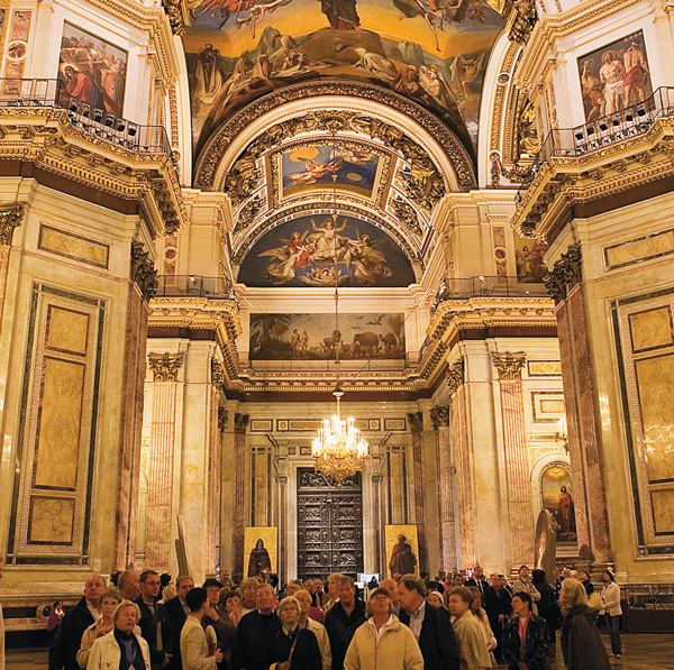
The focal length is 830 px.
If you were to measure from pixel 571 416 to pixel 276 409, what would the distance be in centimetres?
1450

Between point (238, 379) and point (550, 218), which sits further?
point (238, 379)

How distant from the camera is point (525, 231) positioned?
592 inches

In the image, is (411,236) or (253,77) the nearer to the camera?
(253,77)

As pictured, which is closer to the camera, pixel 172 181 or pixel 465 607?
pixel 465 607

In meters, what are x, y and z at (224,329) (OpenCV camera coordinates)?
(-2.73, -0.14, 20.16)

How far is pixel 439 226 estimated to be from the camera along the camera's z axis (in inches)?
885

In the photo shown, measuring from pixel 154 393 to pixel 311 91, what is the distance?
878 cm

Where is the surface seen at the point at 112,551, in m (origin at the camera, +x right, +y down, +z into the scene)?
(-3.06, 2.96, 11.40)

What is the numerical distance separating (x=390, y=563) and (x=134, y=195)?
14.6m

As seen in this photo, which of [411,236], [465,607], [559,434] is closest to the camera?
[465,607]

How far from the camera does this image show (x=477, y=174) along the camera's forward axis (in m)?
20.7

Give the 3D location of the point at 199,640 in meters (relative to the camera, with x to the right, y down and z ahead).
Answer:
(-0.91, 2.02, 5.50)

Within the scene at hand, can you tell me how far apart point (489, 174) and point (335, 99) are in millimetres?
4468

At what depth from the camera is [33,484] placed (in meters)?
10.8

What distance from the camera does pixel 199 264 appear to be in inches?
777

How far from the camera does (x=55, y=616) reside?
9.30 meters

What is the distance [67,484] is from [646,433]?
8.03 m

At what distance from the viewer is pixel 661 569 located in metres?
11.3

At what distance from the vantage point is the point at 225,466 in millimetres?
25469

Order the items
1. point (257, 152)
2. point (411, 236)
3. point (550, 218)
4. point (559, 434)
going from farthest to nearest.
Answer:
1. point (411, 236)
2. point (257, 152)
3. point (559, 434)
4. point (550, 218)

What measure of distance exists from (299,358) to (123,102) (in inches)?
590

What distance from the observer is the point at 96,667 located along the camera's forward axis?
15.9 feet
